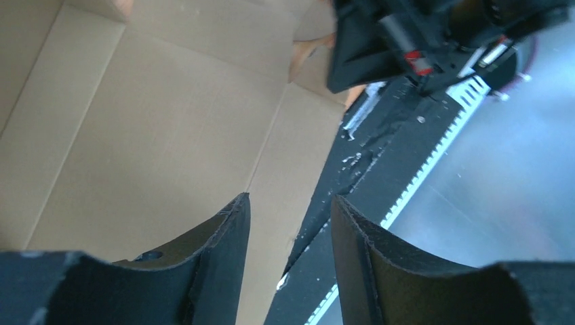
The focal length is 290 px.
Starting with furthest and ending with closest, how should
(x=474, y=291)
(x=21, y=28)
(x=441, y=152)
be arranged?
1. (x=441, y=152)
2. (x=21, y=28)
3. (x=474, y=291)

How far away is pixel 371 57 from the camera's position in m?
0.22

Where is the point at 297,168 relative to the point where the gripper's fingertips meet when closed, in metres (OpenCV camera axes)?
(0.007, -0.013, 0.187)

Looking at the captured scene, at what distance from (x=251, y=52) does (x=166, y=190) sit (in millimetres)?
177

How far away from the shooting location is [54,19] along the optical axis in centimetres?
28.5

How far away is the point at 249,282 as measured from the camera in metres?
0.33

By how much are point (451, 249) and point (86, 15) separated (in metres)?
0.49

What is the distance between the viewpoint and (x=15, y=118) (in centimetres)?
28.0

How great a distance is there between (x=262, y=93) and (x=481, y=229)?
1.091 feet

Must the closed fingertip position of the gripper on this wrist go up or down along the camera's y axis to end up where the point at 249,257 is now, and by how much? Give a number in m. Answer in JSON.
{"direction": "down", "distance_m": 0.085}

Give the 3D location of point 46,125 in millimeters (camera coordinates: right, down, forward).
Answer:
(-243, -39, 285)

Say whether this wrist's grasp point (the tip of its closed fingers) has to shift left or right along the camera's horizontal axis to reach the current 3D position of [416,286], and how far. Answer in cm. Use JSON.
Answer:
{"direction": "right", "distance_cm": 2.2}

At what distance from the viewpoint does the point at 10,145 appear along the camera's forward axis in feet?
0.92

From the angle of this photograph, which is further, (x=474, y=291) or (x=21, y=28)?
(x=21, y=28)

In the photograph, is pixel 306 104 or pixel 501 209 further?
pixel 501 209

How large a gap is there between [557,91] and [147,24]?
0.53 metres

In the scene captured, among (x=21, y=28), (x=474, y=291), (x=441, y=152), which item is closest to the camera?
(x=474, y=291)

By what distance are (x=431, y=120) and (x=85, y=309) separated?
15.44 inches

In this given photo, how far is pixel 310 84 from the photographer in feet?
1.11

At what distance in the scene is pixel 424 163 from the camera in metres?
0.36

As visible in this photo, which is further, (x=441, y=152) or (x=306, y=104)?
(x=441, y=152)

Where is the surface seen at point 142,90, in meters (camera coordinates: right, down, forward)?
(-0.156, -0.078, 0.303)

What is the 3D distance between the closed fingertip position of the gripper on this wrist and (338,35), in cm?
13.6

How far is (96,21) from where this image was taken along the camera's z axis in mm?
293

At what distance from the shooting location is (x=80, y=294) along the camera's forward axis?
0.111 ft

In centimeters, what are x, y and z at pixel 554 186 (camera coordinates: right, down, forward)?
(36.8, 3.0, 40.6)

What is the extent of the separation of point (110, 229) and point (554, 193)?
565 mm
